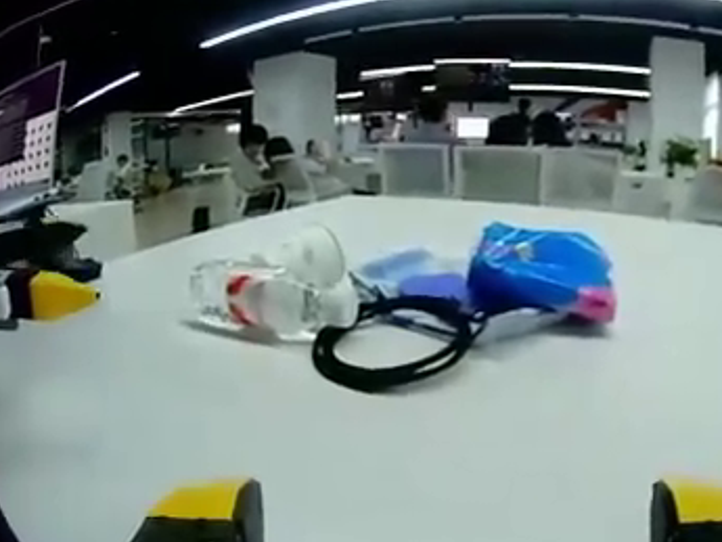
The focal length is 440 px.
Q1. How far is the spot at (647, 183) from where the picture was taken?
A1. 101.5 in.

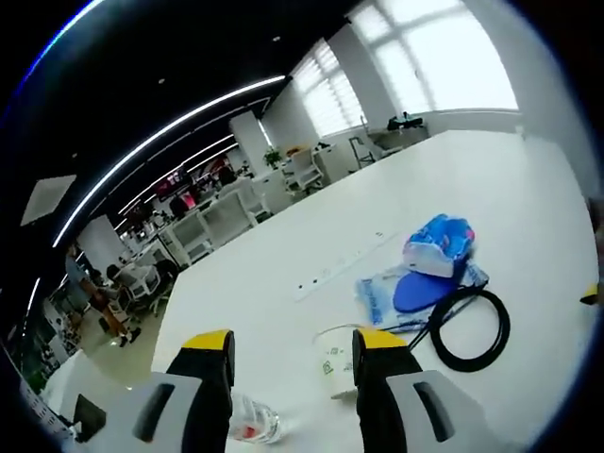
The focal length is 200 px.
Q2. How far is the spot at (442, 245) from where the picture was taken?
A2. 9.9 in.

